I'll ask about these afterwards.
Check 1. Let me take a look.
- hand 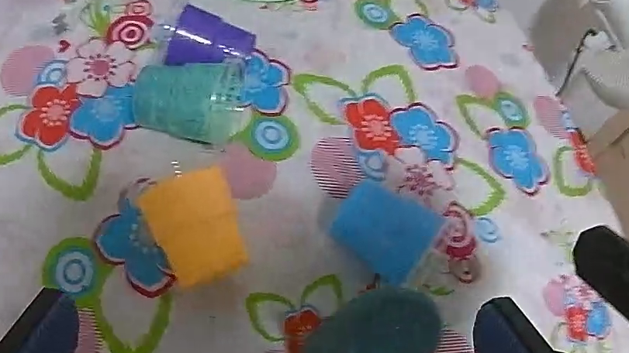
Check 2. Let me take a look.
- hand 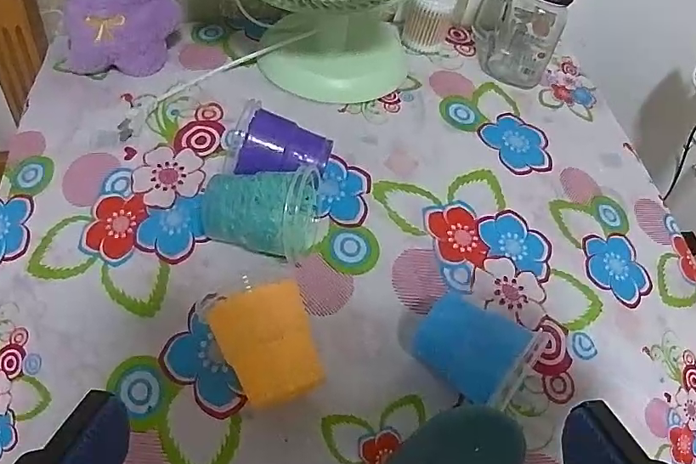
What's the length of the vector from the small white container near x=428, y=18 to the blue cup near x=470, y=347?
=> 41.1 centimeters.
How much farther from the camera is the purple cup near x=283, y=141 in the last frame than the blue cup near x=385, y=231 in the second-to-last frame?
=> 8.8 centimeters.
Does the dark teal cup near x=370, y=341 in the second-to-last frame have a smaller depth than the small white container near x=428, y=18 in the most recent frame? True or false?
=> True.
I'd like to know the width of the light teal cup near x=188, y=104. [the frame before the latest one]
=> 6.0 centimeters.
